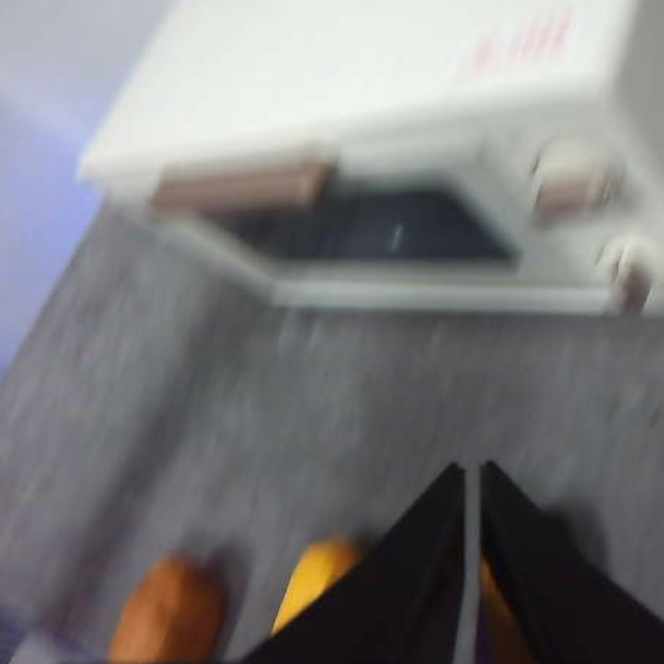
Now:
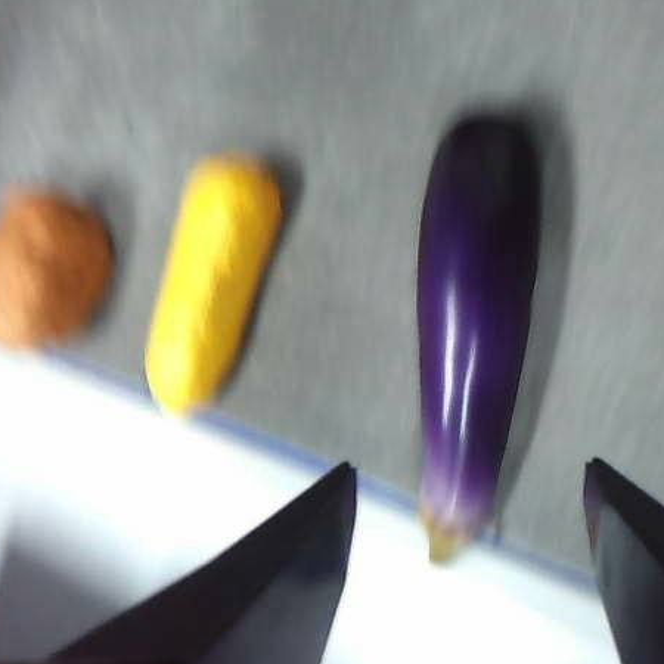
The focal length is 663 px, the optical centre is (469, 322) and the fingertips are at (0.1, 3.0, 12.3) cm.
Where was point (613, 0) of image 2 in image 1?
[629, 428]
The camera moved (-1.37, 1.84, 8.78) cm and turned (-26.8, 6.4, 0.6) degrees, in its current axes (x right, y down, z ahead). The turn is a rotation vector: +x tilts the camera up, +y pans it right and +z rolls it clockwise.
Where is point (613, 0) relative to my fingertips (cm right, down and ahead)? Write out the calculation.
Same point in image 1: (629, 428)
Lens distortion: small
With the camera's turn undone = (629, 428) rotated by (26.8, -6.4, -0.6) degrees = (555, 110)
Disparity in y = 110 - 0 = 110 px
Pixels from centre = 110 - 322 = -212 px
Depth = (focal length * move down - pixels from centre * move ahead) / disparity = (663 * 1.84 - (-212) * 8.78) / 110 = (1219.92 - (-1861.36)) / 110 = 3081.28 / 110 = 28.0 cm
Right of the camera = (x - centre x) * depth / focal length = (613 - 469) * 28.0 / 663 = 6.1 cm
Down from the camera = (y - centre y) * depth / focal length = (0 - 322) * 28.0 / 663 = -13.6 cm
Offset = (right, down, depth) - fingertips = (6.1, -13.6, 28.0) - (0.1, 3.0, 12.3) = (6.0, -16.6, 15.7) cm
Between the fingers? no
